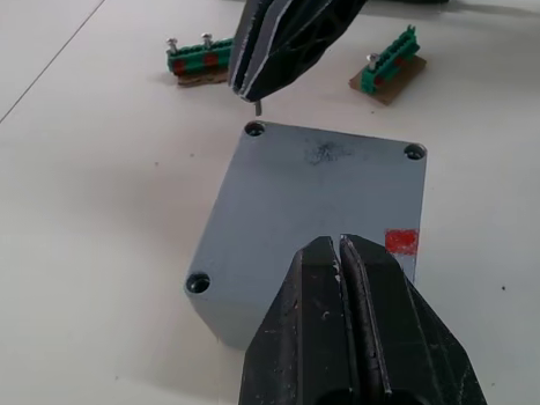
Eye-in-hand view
Between point (6, 175) and the lid near (322, 199), how far is it (mm)? Leave out the unit.
201
Distance of point (369, 341) relative to point (308, 207) (mm)? Leave out the unit.
93
Looking from the camera, how much further away is point (308, 207) than point (356, 360) (mm)? Leave out the unit.
92
Camera-wise, point (6, 175) or the lid near (322, 199), which is closer?
lid near (322, 199)
Give the depth of point (96, 27) relative to the camera. Report lengths in mm. Leave out the unit.
336
